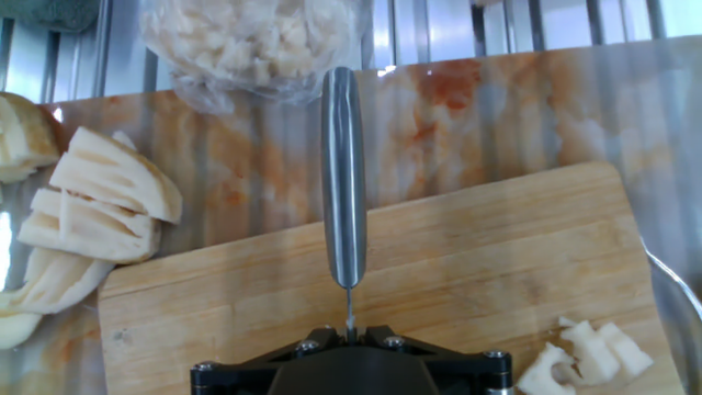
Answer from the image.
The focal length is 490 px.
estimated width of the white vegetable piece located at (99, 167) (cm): 3.7
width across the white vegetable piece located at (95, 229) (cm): 3.3
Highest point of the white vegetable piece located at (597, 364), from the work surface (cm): 4.2
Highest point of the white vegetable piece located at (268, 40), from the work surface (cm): 3.7
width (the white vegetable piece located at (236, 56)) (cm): 2.0
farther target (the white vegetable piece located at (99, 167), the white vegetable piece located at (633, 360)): white vegetable piece located at (99, 167)
